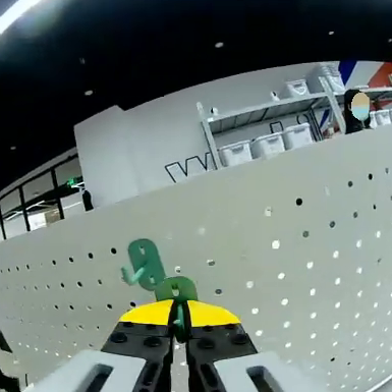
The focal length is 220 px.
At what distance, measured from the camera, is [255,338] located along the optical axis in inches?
6.15

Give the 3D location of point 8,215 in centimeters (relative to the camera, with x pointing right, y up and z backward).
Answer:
(-429.4, -42.9, -356.5)

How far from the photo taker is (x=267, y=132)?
2584 millimetres

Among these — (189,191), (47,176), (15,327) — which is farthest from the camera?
(47,176)

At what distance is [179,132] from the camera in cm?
266.8

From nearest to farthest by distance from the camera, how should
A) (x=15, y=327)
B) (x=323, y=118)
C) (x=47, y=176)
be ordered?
1. (x=15, y=327)
2. (x=323, y=118)
3. (x=47, y=176)

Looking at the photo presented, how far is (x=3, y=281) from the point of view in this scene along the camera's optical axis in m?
0.192

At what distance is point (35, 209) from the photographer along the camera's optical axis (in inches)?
139.50

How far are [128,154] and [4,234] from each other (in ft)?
13.101

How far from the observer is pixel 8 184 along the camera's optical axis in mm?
3410

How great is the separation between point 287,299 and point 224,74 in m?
3.134

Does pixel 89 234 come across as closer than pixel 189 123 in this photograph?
Yes

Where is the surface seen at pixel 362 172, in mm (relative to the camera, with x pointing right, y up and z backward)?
(143, 21, -144)

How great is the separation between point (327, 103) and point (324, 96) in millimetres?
363

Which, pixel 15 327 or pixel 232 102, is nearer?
pixel 15 327

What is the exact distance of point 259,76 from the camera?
2.603m

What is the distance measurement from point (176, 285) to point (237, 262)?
56 mm

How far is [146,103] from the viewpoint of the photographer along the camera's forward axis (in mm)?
2715

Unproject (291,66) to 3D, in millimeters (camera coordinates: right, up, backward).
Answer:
(1472, 1922, -2575)

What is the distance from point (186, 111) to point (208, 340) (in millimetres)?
2846

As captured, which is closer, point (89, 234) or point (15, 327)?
point (89, 234)

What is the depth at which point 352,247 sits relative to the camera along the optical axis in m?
0.146

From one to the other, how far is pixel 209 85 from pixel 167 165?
49.19 inches
